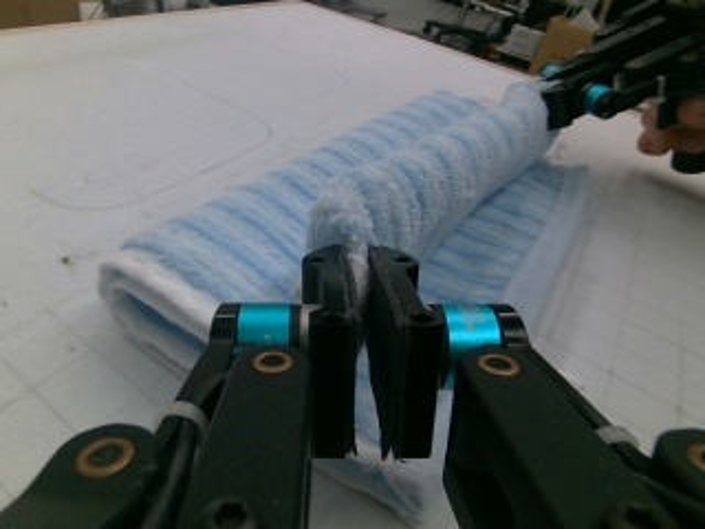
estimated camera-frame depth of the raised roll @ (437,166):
19.3 cm
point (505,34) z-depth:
327.1 cm
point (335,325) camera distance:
7.8 cm
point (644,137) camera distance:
33.8 cm
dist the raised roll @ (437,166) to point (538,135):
10.7 cm
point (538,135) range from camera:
26.9 cm
